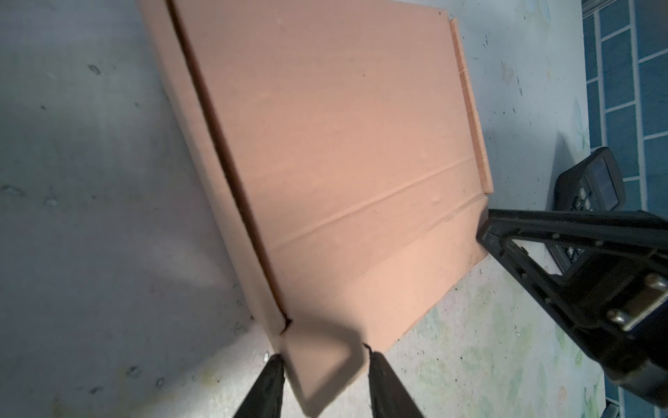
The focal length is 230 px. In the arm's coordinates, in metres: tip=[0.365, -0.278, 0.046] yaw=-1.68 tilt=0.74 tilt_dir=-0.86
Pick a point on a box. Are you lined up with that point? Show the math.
Box: at (343, 145)
Going straight down, the gripper lands at: (322, 364)
Error right in the image ≈ 0.004 m
Error up in the image ≈ 0.081 m
Image right, in the arm's axes = (cos(yaw), sin(yaw)) = (cos(-1.68), sin(-1.68)) = (-0.109, -0.994)
Image up, in the arm's axes = (-sin(yaw), cos(yaw)) = (0.994, -0.109)
Move = error right × image right + error up × image up = 0.004 × (-0.109, -0.994) + 0.081 × (0.994, -0.109) = (0.080, -0.013) m
Target = tip + move = (0.365, -0.278) + (0.080, -0.013) = (0.445, -0.291) m
Distance to move = √(0.080² + (-0.013)²) = 0.081 m
Lined up (within 0.02 m)? 0.081 ≥ 0.02, so no
